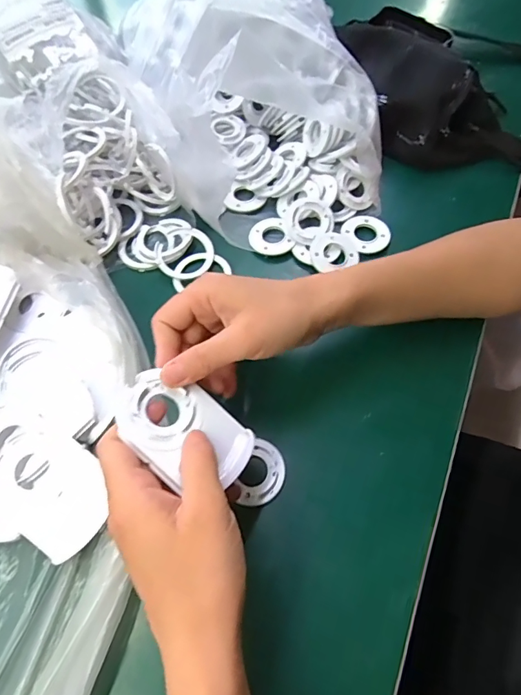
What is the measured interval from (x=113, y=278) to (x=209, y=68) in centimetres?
20.1

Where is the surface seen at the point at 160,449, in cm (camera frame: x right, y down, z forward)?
(-5.8, 5.9, 26.7)

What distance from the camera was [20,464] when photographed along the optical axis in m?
0.305

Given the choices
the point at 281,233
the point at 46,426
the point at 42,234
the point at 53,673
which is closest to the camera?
the point at 53,673

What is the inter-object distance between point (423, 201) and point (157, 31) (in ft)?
1.130

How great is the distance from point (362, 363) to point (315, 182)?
0.610ft

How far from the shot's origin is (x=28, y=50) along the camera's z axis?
378mm

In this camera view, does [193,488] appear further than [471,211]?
No

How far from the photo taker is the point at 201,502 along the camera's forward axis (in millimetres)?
234

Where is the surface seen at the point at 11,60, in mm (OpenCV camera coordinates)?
(-214, -247, 377)

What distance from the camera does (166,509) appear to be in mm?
233

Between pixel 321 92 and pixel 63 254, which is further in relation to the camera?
pixel 321 92

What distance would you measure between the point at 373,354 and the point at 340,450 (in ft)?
0.270

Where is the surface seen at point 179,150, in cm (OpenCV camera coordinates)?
(-7.2, -17.5, 39.0)

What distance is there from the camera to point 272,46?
1.429 feet

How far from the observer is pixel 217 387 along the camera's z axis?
0.308 meters

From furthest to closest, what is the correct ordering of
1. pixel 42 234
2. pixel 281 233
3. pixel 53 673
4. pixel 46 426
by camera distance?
1. pixel 281 233
2. pixel 42 234
3. pixel 46 426
4. pixel 53 673

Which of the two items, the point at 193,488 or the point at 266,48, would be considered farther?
the point at 266,48

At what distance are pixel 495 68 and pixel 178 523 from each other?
2.294 ft

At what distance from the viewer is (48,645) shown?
0.277 m

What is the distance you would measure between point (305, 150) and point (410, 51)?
0.185 metres

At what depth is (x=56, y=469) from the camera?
1.003 ft

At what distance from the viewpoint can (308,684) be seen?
0.255 meters
